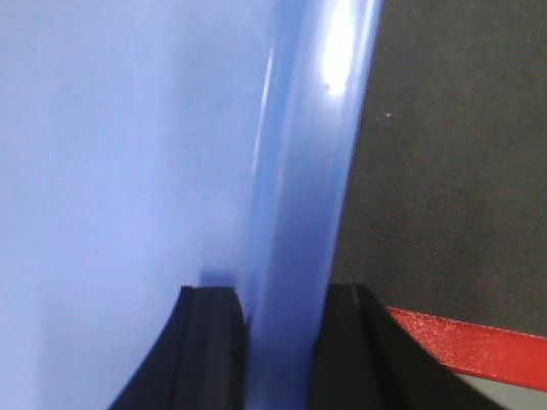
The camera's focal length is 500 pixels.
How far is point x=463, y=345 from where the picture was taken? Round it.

About 14in.

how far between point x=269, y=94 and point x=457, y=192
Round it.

Approximately 10in.

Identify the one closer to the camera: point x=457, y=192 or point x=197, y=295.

The closer one is point x=197, y=295.

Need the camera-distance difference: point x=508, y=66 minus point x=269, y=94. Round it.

It's 9in farther away.

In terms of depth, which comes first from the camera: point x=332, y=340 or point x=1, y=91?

Point x=332, y=340 is closest.

